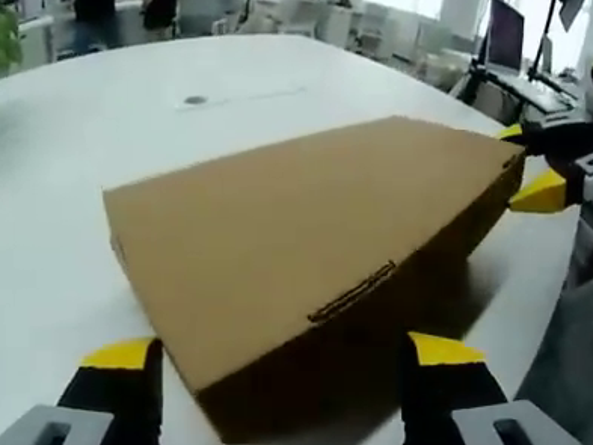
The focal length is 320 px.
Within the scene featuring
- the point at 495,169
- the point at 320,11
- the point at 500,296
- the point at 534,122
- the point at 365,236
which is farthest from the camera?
the point at 320,11

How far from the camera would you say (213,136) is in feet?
1.39

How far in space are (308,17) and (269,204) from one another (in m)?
3.23

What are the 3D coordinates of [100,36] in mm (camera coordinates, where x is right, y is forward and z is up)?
(-1663, 1983, 1550)

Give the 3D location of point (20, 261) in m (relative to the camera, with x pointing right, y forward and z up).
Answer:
(-0.260, 0.216, -0.044)

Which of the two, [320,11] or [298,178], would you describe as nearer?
[298,178]

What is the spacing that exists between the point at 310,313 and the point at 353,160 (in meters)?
0.14

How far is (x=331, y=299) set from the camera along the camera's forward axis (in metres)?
0.11

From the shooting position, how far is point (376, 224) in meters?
0.15

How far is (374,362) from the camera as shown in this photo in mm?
216

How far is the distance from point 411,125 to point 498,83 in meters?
0.73

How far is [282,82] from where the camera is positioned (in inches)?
25.17

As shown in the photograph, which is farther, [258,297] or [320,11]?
[320,11]

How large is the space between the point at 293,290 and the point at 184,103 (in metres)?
0.48

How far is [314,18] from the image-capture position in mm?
2761

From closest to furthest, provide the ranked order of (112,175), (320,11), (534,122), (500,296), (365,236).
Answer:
(365,236) < (534,122) < (500,296) < (112,175) < (320,11)

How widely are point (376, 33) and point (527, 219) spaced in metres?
4.89

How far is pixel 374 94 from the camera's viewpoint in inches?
26.57

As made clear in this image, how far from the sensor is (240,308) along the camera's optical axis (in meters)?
0.11

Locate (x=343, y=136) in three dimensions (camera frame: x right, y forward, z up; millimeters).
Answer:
(40, 261, 72)

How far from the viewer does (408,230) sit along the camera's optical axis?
0.479ft

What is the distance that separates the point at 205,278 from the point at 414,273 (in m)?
0.09

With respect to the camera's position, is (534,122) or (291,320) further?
(534,122)
